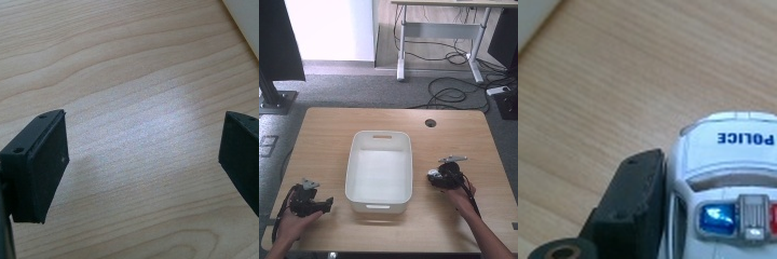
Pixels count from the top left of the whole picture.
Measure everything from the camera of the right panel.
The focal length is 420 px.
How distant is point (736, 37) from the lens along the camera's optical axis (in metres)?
0.150

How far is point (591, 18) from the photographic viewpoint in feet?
0.549

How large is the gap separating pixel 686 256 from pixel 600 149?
66 millimetres

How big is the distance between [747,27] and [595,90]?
60mm

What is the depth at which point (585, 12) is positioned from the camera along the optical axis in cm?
16.9

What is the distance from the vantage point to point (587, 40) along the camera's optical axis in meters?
0.162

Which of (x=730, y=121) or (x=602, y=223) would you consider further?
(x=730, y=121)

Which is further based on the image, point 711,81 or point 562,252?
point 711,81

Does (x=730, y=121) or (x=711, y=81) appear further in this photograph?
(x=711, y=81)

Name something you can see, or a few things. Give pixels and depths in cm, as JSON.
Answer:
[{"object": "white toy police car", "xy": [745, 246], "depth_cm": 7.8}]

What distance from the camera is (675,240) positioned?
8.5 centimetres

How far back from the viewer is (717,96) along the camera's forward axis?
0.140m

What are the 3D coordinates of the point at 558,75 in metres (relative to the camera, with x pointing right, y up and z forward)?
(-0.031, 0.019, 0.157)

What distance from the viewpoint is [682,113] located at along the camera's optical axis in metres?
0.140

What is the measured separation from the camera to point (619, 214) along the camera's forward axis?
73 mm

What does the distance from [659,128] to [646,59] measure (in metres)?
0.029

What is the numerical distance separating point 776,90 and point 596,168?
0.065 metres

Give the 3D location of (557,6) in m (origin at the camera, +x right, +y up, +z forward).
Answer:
(-0.035, 0.048, 0.173)
